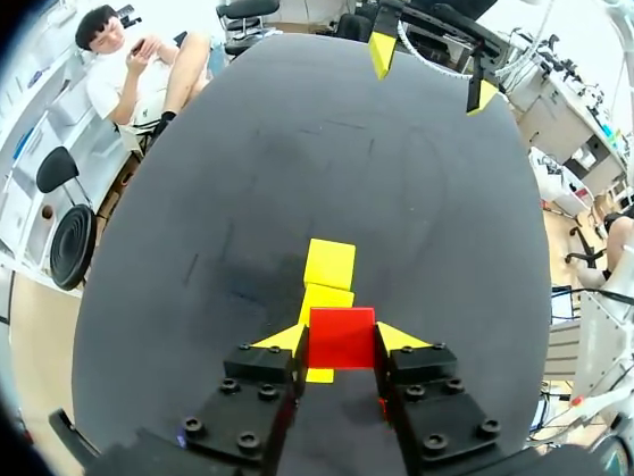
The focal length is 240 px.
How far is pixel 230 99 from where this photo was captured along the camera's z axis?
35.2 centimetres

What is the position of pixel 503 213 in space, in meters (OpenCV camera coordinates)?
(0.282, -0.038, 0.281)

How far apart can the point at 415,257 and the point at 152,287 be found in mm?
309

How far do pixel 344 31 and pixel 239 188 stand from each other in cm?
215.7

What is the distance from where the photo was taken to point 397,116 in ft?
1.122

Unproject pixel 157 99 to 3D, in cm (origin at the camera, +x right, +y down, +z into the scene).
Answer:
(-73.8, -61.0, 76.2)

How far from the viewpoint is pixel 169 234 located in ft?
0.840

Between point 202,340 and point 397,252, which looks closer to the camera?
point 202,340

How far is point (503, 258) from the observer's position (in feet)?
0.833

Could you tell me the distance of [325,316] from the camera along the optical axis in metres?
0.108

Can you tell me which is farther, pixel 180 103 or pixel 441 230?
pixel 180 103

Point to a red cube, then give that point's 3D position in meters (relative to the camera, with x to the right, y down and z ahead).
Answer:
(341, 336), at (0.011, 0.045, 0.103)

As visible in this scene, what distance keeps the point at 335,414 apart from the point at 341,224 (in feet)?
0.673

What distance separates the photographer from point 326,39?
0.463 meters

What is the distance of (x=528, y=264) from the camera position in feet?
0.820

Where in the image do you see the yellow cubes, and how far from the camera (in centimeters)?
(330, 268), 15.4 centimeters

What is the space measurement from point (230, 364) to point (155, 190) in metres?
0.311

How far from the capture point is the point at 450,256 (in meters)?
0.254

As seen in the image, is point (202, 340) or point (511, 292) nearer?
point (202, 340)
